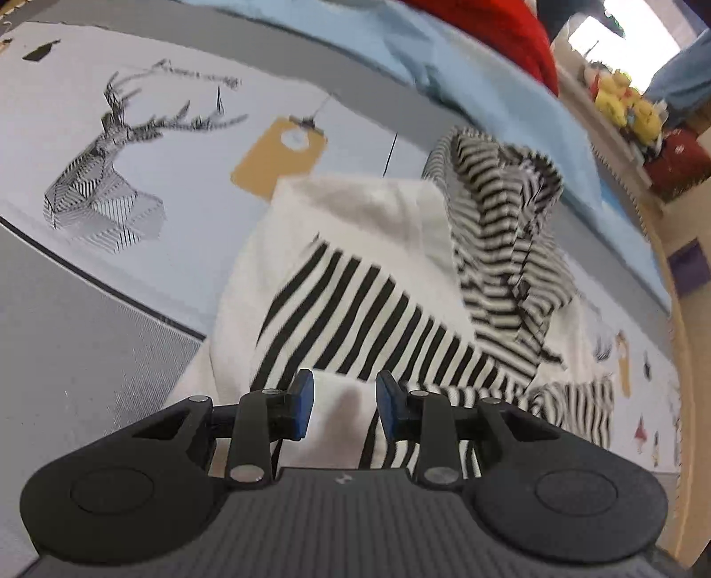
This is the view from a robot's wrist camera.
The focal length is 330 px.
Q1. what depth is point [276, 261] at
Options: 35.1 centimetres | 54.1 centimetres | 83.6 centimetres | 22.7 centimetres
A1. 22.7 centimetres

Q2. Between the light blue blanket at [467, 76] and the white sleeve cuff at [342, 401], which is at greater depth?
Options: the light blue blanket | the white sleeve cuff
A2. the light blue blanket

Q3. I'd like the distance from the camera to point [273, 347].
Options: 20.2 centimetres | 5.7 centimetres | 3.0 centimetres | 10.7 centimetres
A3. 20.2 centimetres

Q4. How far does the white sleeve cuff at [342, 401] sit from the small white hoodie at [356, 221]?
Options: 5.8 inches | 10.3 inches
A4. 5.8 inches

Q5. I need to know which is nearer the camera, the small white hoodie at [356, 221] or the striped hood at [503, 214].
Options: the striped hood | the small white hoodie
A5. the small white hoodie

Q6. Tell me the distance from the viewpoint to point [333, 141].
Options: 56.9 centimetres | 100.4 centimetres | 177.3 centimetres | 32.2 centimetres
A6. 32.2 centimetres

